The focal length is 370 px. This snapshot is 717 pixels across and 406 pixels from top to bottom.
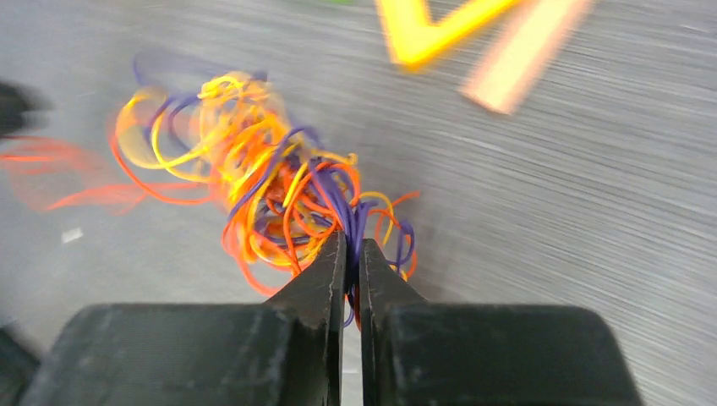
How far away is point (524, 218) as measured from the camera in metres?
0.198

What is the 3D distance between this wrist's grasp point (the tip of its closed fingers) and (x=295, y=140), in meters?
0.050

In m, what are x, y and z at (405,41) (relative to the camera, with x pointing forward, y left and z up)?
(0.215, -0.026, 0.096)

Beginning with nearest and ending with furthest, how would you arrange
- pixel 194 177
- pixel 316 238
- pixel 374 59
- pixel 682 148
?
1. pixel 316 238
2. pixel 682 148
3. pixel 374 59
4. pixel 194 177

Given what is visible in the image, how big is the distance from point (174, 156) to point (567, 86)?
0.274 m

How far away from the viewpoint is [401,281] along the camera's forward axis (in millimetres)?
97

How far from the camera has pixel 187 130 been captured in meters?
0.283

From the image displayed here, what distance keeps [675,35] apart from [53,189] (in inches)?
18.31

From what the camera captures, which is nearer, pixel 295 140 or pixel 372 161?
pixel 295 140

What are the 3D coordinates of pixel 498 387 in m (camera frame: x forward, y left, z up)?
(0.030, -0.011, -0.015)

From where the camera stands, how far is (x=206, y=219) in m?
0.266

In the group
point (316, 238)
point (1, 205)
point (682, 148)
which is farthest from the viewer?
point (1, 205)

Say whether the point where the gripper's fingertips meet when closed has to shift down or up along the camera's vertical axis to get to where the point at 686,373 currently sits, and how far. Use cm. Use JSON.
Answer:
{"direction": "down", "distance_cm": 6.1}

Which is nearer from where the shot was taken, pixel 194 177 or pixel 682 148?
pixel 682 148

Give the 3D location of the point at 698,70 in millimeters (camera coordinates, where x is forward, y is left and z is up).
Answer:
(180, -168, 66)

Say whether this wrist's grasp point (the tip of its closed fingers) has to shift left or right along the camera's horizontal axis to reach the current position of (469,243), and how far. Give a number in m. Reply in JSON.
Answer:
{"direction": "right", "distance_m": 0.064}

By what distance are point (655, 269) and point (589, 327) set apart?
189 mm

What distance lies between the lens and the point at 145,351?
31mm

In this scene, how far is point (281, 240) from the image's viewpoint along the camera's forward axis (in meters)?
0.153

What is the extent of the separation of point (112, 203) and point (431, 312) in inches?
13.36

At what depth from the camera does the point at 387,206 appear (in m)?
0.223

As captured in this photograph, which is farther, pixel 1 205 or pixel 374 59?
pixel 1 205

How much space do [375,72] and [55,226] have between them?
1.015 feet

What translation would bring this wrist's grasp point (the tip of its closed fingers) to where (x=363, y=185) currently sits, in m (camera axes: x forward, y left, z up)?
(0.081, -0.005, 0.029)

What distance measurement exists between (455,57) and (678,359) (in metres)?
0.193

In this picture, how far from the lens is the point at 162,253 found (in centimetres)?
27.6

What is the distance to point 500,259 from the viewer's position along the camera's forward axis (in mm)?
199
